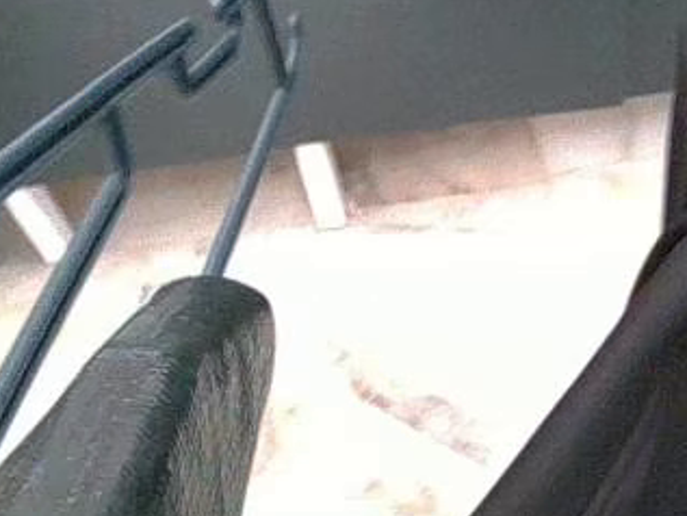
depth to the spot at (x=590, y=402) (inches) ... 3.8
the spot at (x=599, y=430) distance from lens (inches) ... 3.8
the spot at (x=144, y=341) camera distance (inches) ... 3.2
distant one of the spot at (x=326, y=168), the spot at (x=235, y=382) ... spot at (x=326, y=168)
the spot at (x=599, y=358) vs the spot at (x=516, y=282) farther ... spot at (x=516, y=282)
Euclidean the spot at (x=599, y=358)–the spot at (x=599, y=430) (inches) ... 0.3
